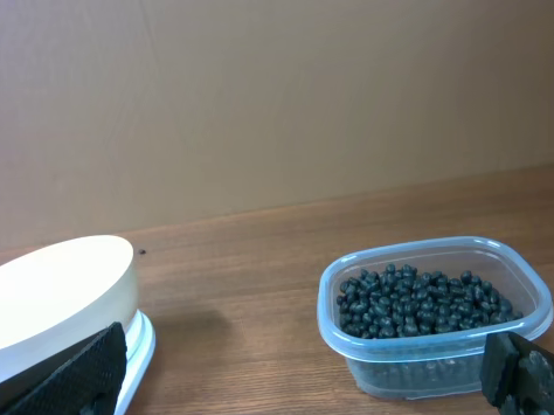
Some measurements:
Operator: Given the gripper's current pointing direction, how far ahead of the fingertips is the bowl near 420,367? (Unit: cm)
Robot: Roughly 11.4 cm ahead of the tips.
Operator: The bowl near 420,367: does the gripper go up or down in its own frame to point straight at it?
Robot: Shift down.
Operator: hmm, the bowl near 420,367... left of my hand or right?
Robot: It's right for the bowl near 420,367.
